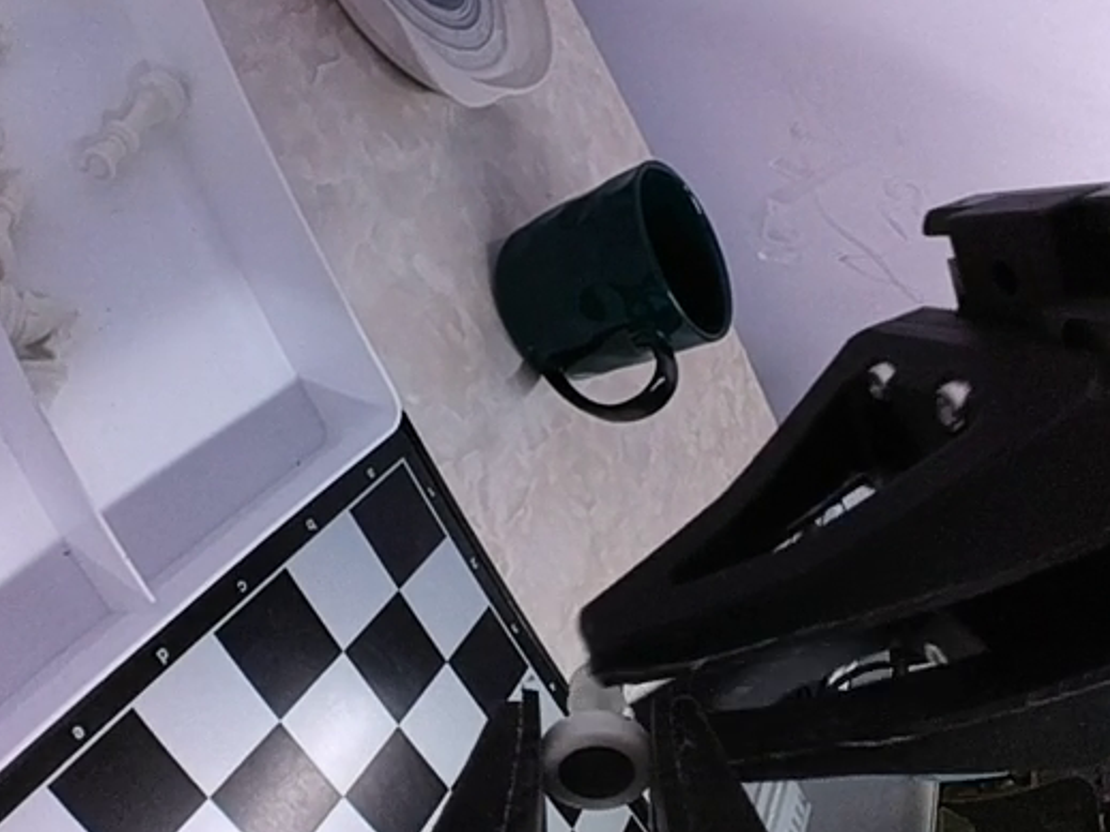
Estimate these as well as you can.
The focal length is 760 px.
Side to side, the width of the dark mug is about 11.4 cm.
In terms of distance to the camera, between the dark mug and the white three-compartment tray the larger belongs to the dark mug.
